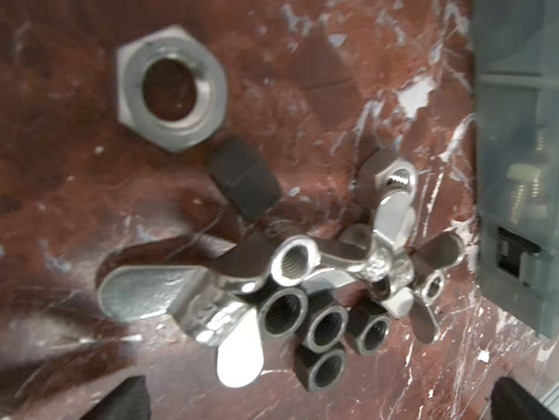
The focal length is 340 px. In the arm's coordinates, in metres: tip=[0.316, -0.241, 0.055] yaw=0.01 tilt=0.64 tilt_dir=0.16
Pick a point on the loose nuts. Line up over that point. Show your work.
Loose nuts: at (297, 295)
Spot straight below the gripper: (266, 334)
Error right in the picture ~ 0.013 m
Error up in the picture ~ 0.010 m
Picture right, in the arm's axes = (cos(yaw), sin(yaw)) = (cos(0.01), sin(0.01)) = (1.000, 0.010)
Picture up, in the arm's axes = (-sin(yaw), cos(yaw)) = (-0.010, 1.000)
Move = error right * picture right + error up * picture up = 0.013 * (1.000, 0.010) + 0.010 * (-0.010, 1.000) = (0.013, 0.010) m
Target = tip + move = (0.316, -0.241) + (0.013, 0.010) = (0.329, -0.231) m
Length of the move = sqrt(0.013**2 + 0.010**2) = 0.016 m
Lined up already (within 0.02 m)? 0.016 < 0.02, so yes
